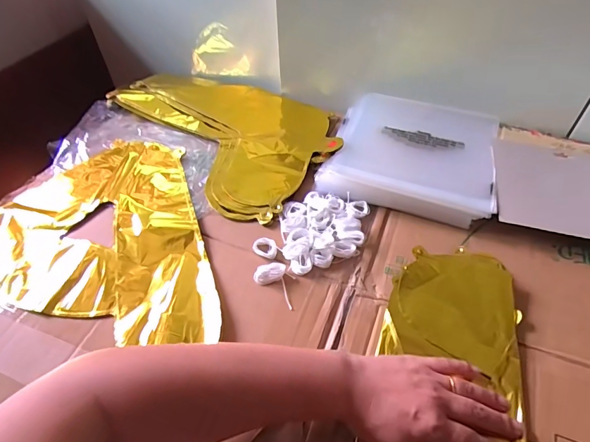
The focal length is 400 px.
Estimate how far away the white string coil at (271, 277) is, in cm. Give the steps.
Edges: (258, 266), (291, 310)
Real size ≈ 6.2 cm
Apparent size = √((291 − 258)² + (310 − 266)²) = 55 px
Distance = focal length × real size / apparent size = 400 × 6.2 / 55 = 45.1 cm
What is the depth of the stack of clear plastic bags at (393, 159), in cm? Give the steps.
Edges: (321, 165), (496, 210)
Real size ≈ 26.3 cm
Apparent size = √((496 − 321)² + (210 − 165)²) = 181 px
Distance = focal length × real size / apparent size = 400 × 26.3 / 181 = 58.1 cm
